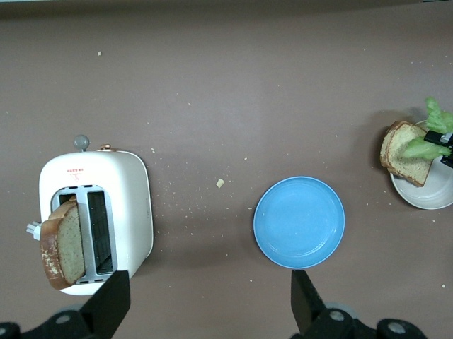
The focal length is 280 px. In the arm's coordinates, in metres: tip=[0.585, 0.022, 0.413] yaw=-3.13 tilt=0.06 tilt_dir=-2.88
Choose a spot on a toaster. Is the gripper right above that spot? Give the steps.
Toaster: at (106, 178)
Spot straight below the gripper: (213, 187)
Error right in the image ~ -0.159 m
Error up in the image ~ 0.040 m
Image right, in the arm's axes = (cos(yaw), sin(yaw)) = (cos(-3.13), sin(-3.13)) = (-1.000, -0.012)
Image up, in the arm's axes = (-sin(yaw), cos(yaw)) = (0.012, -1.000)
Move = error right * image right + error up * image up = -0.159 * (-1.000, -0.012) + 0.040 * (0.012, -1.000) = (0.159, -0.038) m
New position = tip + move = (0.585, 0.022) + (0.159, -0.038) = (0.744, -0.016) m
Distance to move = sqrt(0.159**2 + (-0.038)**2) = 0.163 m
Lined up (within 0.02 m)? 0.163 >= 0.02, so no
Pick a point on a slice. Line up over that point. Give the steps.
Slice: at (60, 238)
Spot straight below the gripper: (213, 187)
Error right in the image ~ -0.197 m
Error up in the image ~ -0.032 m
Image right, in the arm's axes = (cos(yaw), sin(yaw)) = (cos(-3.13), sin(-3.13)) = (-1.000, -0.012)
Image up, in the arm's axes = (-sin(yaw), cos(yaw)) = (0.012, -1.000)
Move = error right * image right + error up * image up = -0.197 * (-1.000, -0.012) + (-0.032) * (0.012, -1.000) = (0.197, 0.034) m
New position = tip + move = (0.585, 0.022) + (0.197, 0.034) = (0.782, 0.056) m
Distance to move = sqrt(0.197**2 + 0.034**2) = 0.200 m
Lined up to begin with (within 0.02 m)? 0.200 >= 0.02, so no
